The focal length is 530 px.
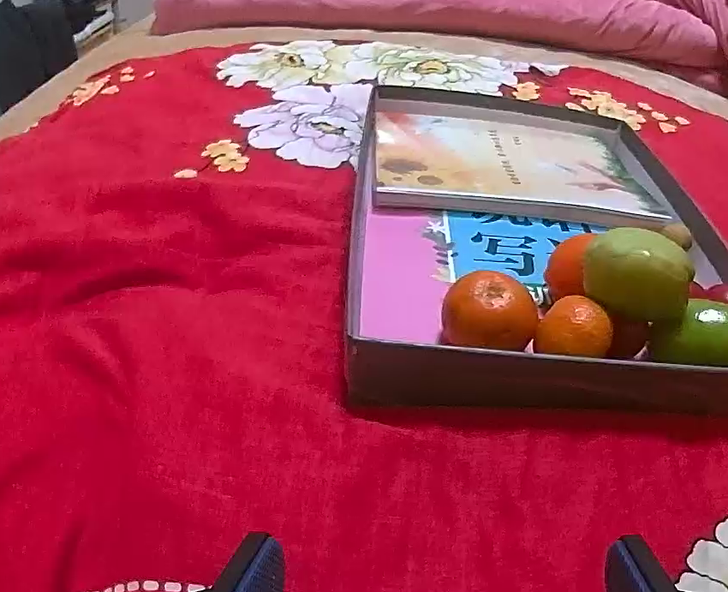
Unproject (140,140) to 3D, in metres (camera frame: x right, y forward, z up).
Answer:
(-0.182, 0.390, 0.131)

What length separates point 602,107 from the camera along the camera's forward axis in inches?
19.10

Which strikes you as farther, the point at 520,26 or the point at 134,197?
the point at 520,26

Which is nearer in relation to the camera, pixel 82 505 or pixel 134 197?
pixel 82 505

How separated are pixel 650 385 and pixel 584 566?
0.086m

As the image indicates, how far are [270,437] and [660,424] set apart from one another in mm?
174

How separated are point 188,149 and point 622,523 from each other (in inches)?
14.42

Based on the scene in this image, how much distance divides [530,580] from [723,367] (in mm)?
129

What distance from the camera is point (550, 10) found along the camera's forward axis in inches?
27.20

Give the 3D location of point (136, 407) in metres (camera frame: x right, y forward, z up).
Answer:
(-0.098, 0.208, -0.043)

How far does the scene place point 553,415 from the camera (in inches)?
8.41

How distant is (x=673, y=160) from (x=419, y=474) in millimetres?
396

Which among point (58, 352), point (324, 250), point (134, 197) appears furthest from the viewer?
point (134, 197)

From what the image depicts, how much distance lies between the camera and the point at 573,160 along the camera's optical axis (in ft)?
1.273

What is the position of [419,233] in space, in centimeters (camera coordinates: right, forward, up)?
(3.1, 30.6, 3.7)

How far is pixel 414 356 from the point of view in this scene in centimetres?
20.0

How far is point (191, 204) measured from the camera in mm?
319

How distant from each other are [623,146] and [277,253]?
31.6cm

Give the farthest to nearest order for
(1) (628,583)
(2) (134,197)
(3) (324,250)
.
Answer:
(2) (134,197) → (3) (324,250) → (1) (628,583)

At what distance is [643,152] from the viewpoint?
388 millimetres

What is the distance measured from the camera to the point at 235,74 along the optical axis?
1.607 ft

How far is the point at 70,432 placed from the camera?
20.0 cm

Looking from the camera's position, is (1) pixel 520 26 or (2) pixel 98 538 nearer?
(2) pixel 98 538
